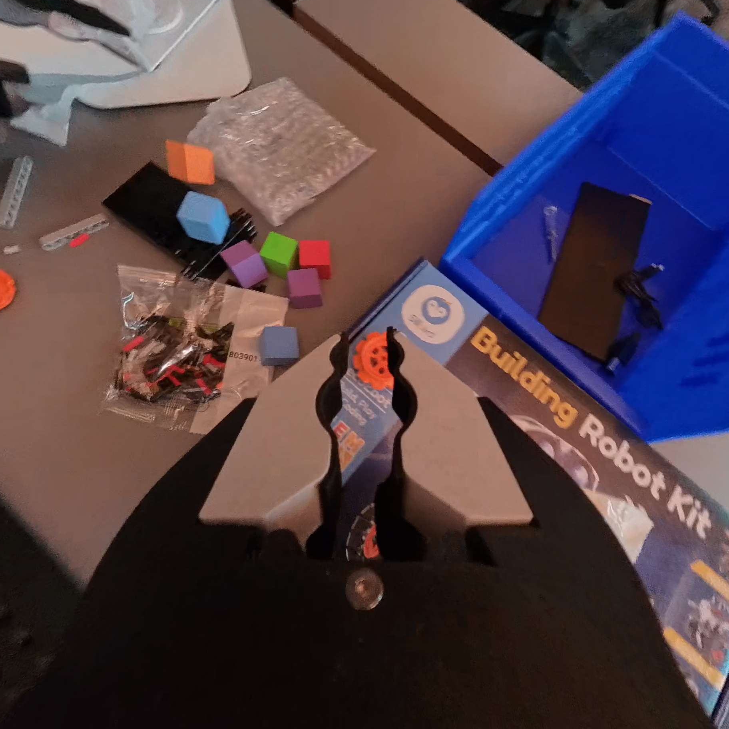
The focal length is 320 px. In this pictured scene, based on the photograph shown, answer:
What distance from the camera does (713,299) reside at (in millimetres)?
287

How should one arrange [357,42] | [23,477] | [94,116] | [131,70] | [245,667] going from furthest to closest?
1. [357,42]
2. [94,116]
3. [23,477]
4. [131,70]
5. [245,667]

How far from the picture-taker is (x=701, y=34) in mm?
267

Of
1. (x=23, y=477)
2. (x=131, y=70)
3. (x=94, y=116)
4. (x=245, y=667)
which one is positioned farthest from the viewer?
(x=94, y=116)

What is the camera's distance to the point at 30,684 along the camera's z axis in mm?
198

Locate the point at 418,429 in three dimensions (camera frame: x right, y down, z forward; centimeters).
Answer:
(1.4, 1.7, 8.3)

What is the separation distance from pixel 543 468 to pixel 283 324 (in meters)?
0.245

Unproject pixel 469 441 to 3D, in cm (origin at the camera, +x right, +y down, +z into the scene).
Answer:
(2.6, 1.9, 8.0)

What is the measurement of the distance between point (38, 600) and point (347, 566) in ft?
0.947

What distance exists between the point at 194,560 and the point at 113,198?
33.3cm

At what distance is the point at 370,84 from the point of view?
358 mm

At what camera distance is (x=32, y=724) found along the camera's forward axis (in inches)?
1.59

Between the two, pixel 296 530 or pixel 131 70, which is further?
pixel 131 70

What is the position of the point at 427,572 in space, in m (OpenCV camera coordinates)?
(0.010, 0.033, 0.051)

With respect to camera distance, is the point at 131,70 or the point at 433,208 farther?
the point at 433,208

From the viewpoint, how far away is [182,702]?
39 mm

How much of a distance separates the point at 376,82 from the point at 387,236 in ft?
0.688

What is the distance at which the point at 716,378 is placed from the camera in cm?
22.3

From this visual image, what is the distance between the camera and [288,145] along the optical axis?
11.70 inches

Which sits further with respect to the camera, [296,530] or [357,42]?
[357,42]

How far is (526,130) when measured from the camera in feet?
1.181

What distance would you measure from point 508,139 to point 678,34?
141mm

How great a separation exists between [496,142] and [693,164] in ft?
0.632
